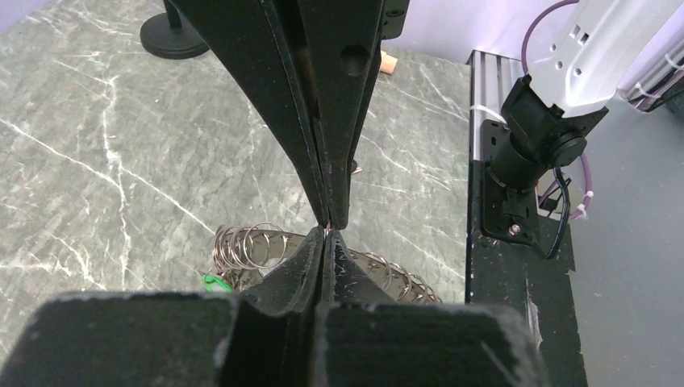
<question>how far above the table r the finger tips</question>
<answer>The fingertips are 21.2 cm off the table.</answer>
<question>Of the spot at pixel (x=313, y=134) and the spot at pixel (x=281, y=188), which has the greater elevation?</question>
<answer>The one that's higher is the spot at pixel (x=313, y=134).</answer>
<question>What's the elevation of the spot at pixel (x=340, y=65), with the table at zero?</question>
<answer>Relative to the table, the height of the spot at pixel (x=340, y=65) is 28.8 cm.</answer>
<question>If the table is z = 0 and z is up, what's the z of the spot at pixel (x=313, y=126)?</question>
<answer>Relative to the table, the height of the spot at pixel (x=313, y=126) is 26.4 cm.</answer>
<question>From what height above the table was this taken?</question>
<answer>The camera is 34.5 cm above the table.</answer>
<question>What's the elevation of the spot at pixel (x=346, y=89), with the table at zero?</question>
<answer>Measured up from the table, the spot at pixel (x=346, y=89) is at 28.0 cm.</answer>
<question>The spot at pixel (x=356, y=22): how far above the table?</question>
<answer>The spot at pixel (x=356, y=22) is 30.0 cm above the table.</answer>
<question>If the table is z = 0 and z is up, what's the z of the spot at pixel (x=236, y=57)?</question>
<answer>The spot at pixel (x=236, y=57) is 28.7 cm above the table.</answer>
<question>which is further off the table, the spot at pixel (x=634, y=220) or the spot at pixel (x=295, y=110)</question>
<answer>The one that's higher is the spot at pixel (x=295, y=110).</answer>
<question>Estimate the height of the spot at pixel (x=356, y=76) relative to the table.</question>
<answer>The spot at pixel (x=356, y=76) is 28.5 cm above the table.</answer>
